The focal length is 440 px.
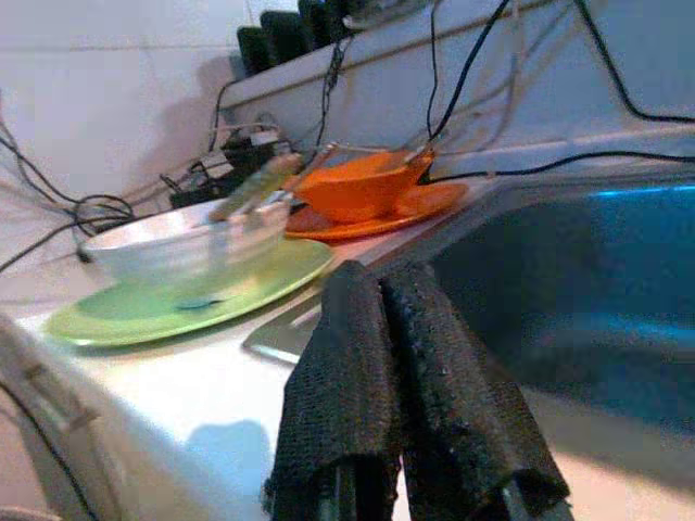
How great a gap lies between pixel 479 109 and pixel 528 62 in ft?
0.245

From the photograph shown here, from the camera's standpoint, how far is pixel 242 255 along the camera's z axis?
11.88 inches

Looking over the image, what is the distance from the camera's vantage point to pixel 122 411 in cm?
23.0

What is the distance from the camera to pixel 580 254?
44.3 centimetres

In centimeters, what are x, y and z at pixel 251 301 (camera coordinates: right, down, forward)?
(-6.6, 3.2, 30.0)

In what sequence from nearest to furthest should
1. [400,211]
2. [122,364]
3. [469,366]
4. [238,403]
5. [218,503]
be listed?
[469,366] → [218,503] → [238,403] → [122,364] → [400,211]

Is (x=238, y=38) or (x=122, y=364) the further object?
(x=238, y=38)

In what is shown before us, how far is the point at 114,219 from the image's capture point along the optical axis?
2.520 feet

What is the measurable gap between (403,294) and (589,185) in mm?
439

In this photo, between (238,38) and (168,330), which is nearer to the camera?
(168,330)

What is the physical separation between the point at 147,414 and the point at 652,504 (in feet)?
0.680

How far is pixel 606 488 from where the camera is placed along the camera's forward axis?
0.120 m

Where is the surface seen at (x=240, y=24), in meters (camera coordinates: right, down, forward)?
(-0.230, -0.501, 0.944)

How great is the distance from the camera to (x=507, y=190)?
0.491 m

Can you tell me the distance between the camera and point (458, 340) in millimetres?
68

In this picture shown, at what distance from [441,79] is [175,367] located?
49.1 cm

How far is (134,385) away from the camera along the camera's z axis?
0.247 m

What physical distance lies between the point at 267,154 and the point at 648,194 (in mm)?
564

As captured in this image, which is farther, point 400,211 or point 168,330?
point 400,211

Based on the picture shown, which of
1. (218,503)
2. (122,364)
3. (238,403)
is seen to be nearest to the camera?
(218,503)

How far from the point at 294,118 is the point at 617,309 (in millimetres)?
606

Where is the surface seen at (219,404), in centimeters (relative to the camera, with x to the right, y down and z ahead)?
(-6.1, 7.2, 21.0)

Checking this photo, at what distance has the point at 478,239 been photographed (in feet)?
1.346
